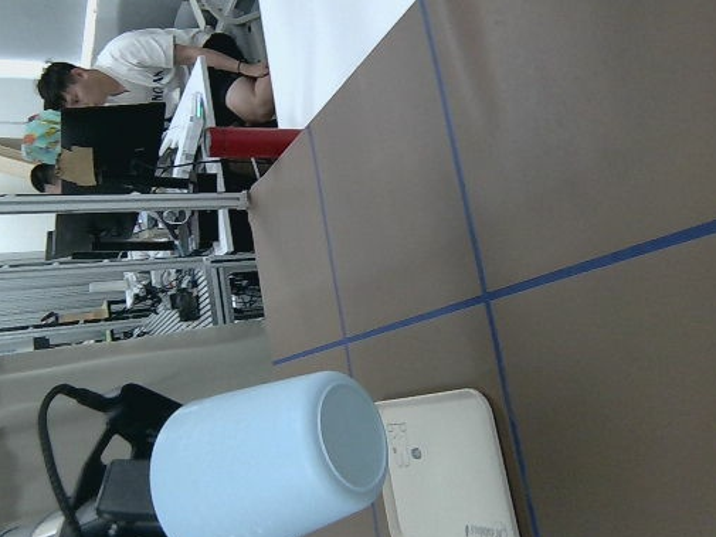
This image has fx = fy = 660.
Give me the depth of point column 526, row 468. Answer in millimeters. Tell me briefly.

Depth: 729mm.

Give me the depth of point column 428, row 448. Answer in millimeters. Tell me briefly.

Depth: 905mm.

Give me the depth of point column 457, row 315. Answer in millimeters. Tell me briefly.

Depth: 825mm.

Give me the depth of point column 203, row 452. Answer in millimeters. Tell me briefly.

Depth: 325mm.

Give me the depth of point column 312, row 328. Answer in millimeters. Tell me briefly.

Depth: 1253mm.

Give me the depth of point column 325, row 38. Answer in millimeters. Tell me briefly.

Depth: 1337mm.

